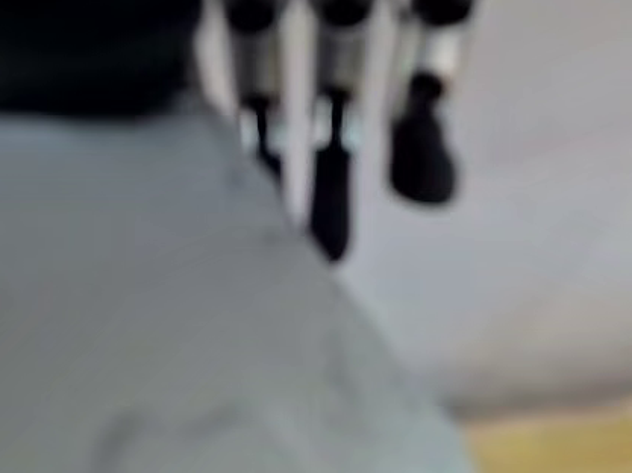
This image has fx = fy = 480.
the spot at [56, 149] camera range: 2.4 inches.
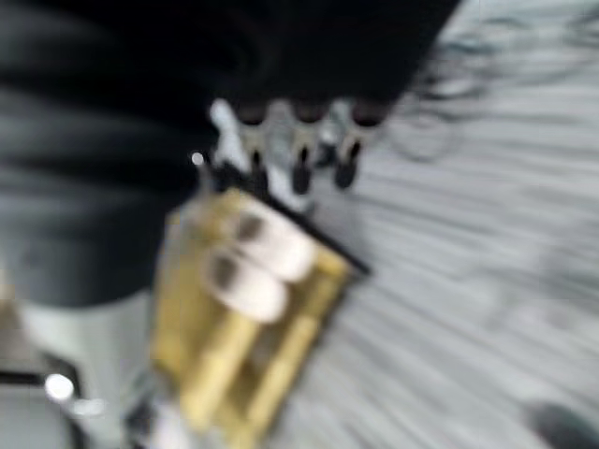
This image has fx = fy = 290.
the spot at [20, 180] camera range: 2.6 inches.
